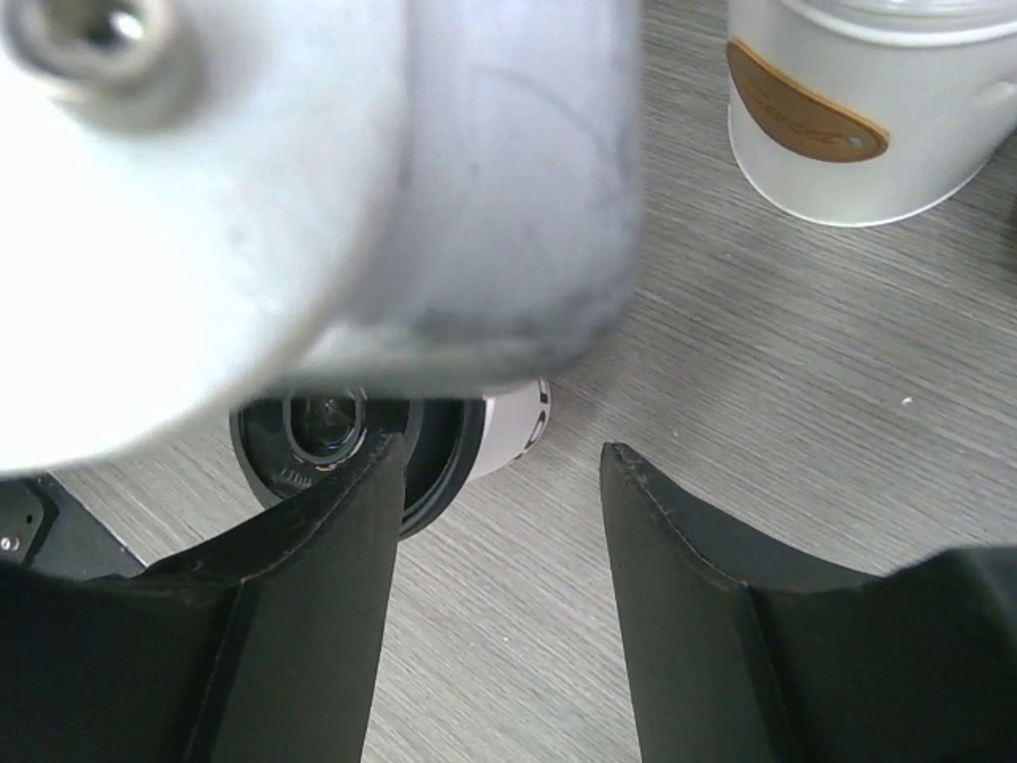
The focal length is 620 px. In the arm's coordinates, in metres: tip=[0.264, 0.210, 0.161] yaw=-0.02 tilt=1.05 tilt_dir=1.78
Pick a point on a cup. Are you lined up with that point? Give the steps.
Cup: pixel (874, 104)
Going straight down, the gripper lands at: (618, 459)
Gap right in the picture ≈ 0.092 m
Gap up in the picture ≈ 0.095 m
Picture right, in the arm's axes = (cos(yaw), sin(yaw)) = (cos(-0.02), sin(-0.02)) = (1.000, -0.020)
Picture up, in the arm's axes = (-sin(yaw), cos(yaw)) = (0.020, 1.000)
Move = gap right * picture right + gap up * picture up = 0.092 * (1.000, -0.020) + 0.095 * (0.020, 1.000) = (0.094, 0.093) m
Target = tip + move = (0.264, 0.210) + (0.094, 0.093) = (0.358, 0.303) m
Length of the move = sqrt(0.094^2 + 0.093^2) = 0.132 m
Lined up (within 0.02 m)? 0.132 >= 0.02, so no
